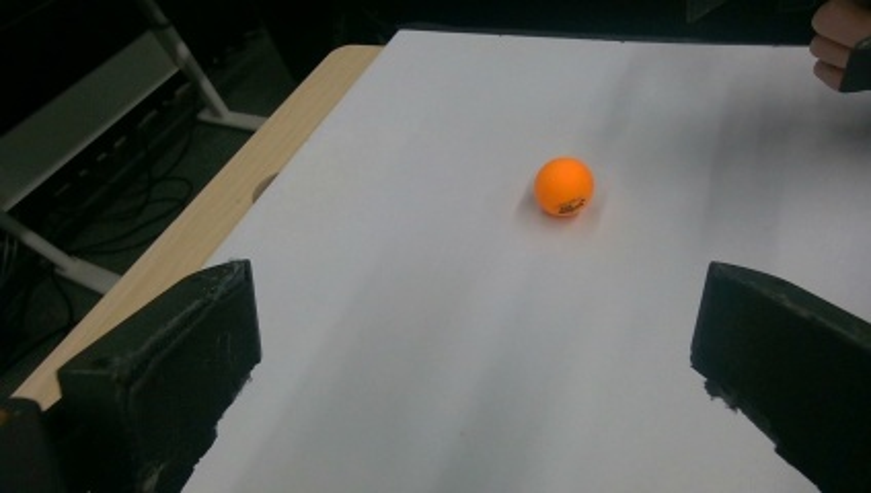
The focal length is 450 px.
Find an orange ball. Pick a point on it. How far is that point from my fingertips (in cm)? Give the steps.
Where the fingertips would meet: at (476, 272), depth: about 11.2 cm
Orange ball: at (563, 179), depth: about 28.9 cm
Ahead = object depth - fingertip depth = 28.9 - 11.2 = 17.7 cm
Right of the fingertips: about 7.4 cm
Down from the fingertips: about -5.0 cm
Straight-line distance = sqrt(ahead^2 + right^2 + down^2) = sqrt(17.7^2 + 7.4^2 + (-5.0)^2) = 19.8 cm
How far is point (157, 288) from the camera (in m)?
0.374
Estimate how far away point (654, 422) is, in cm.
22.7
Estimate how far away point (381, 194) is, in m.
0.365
